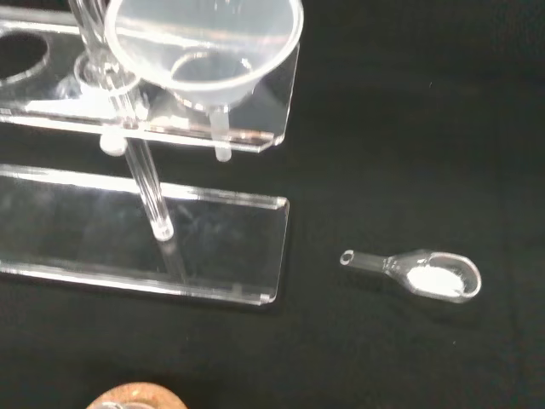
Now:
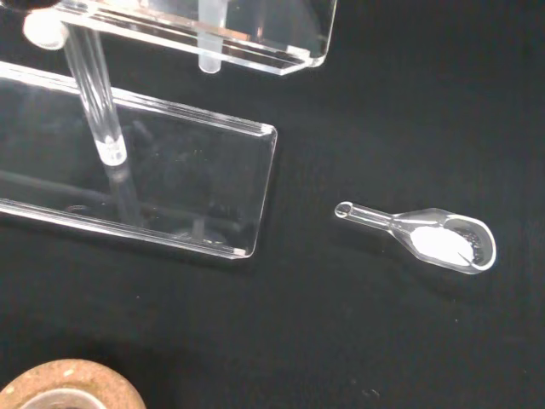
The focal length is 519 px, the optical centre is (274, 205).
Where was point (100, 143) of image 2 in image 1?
[153, 223]
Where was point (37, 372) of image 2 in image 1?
[112, 393]
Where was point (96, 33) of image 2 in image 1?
[145, 142]
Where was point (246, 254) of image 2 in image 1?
[270, 298]
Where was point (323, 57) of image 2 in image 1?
[282, 136]
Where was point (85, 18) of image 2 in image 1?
[137, 132]
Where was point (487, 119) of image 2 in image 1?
[465, 176]
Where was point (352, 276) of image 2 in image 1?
[359, 311]
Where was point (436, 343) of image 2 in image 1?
[436, 363]
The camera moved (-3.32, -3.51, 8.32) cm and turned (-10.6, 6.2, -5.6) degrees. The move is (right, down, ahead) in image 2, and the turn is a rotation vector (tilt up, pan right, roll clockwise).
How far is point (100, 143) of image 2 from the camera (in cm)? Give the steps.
Match in image 1: (153, 223)
Lens distortion: small
Without the rotation = (153, 223) rotated by (10.6, -6.2, 5.6) degrees = (93, 110)
Parallax in y = 110 - 143 = -33 px
Pixels from centre = 110 - 205 = -95 px
Depth = (focal length * move down - pixels from centre * move ahead) / parallax = (519 * (-3.51) - (-95) * 8.32) / (-33) = (-1821.69 - (-790.4)) / (-33) = -1031.29 / (-33) = 31.3 cm
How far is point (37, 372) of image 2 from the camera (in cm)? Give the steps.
Match in image 1: (112, 393)
Lens distortion: small
Without the rotation = (112, 393) rotated by (10.6, -6.2, 5.6) degrees = (44, 277)
Parallax in y = 277 - 372 = -95 px
Pixels from centre = 277 - 205 = 72 px
Depth = (focal length * move down - pixels from centre * move ahead) / parallax = (519 * (-3.51) - 72 * 8.32) / (-95) = (-1821.69 - 599.04) / (-95) = -2420.73 / (-95) = 25.5 cm
